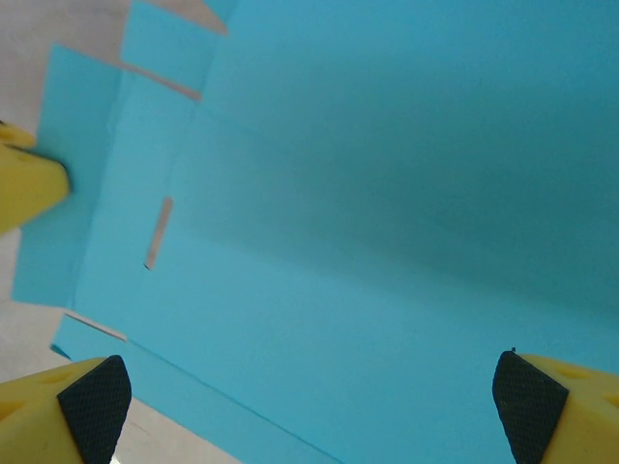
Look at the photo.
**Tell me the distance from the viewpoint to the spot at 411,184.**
Looks like 17.3 centimeters.

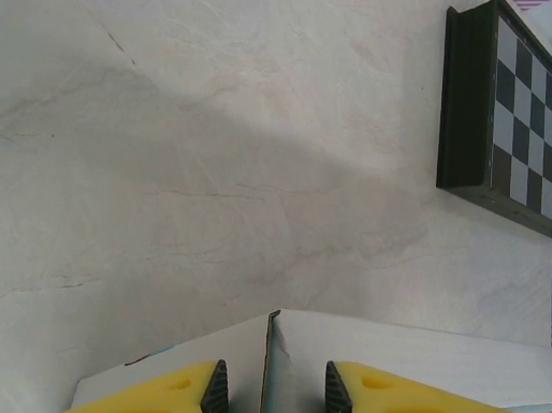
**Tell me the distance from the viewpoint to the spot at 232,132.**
Looks like 24.2 centimeters.

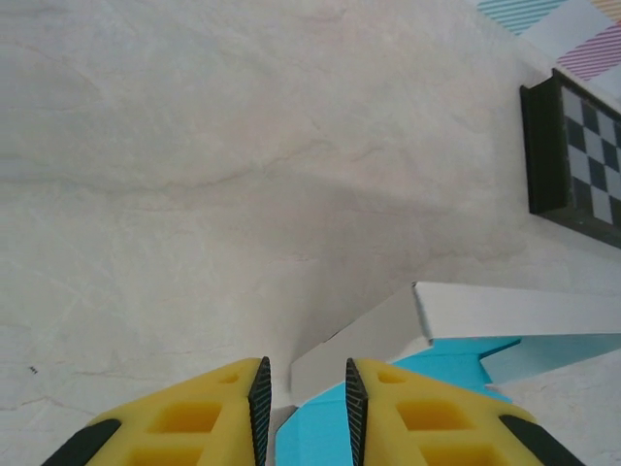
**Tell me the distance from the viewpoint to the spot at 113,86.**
Looks like 24.6 centimeters.

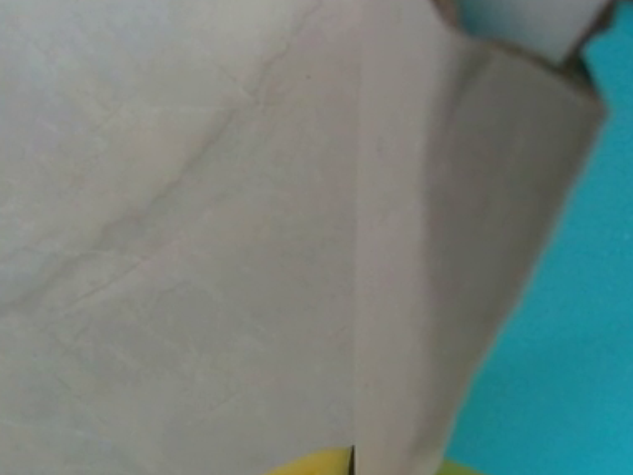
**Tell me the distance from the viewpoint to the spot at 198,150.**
Looks like 23.9 centimeters.

